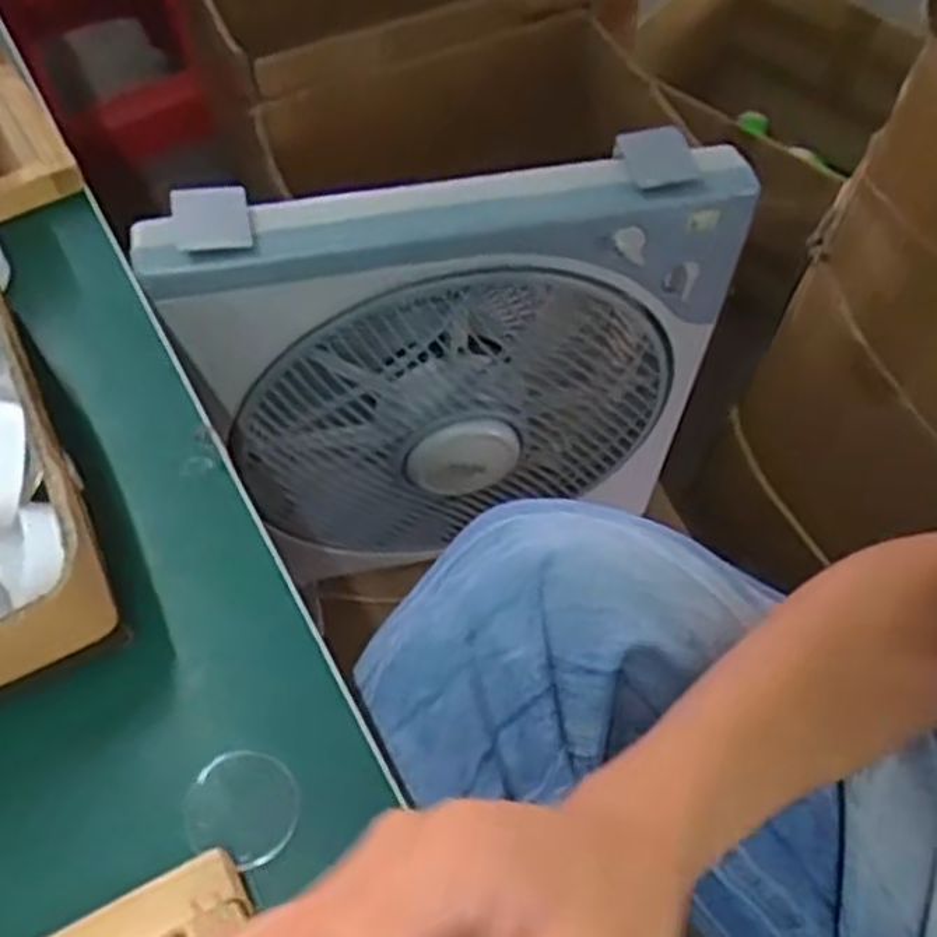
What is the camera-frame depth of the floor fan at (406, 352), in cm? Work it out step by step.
Opposite edges: (130, 265), (761, 186)
True size parallel to the image plane ≈ 45.9 cm
Size in the image = √((761 - 130)² + (265 - 186)²) = 636 px
Focal length ≈ 970 px
Distance from the camera = focal length × true size / size in the image = 970 × 45.9 / 636 = 70.0 cm
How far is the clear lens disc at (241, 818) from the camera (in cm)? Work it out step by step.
Opposite edges: (241, 750), (242, 871)
True size parallel to the image plane ≈ 4.8 cm
Size in the image = √((242 - 241)² + (871 - 750)²) = 121 px
Distance from the camera = focal length × true size / size in the image = 970 × 4.8 / 121 = 38.5 cm
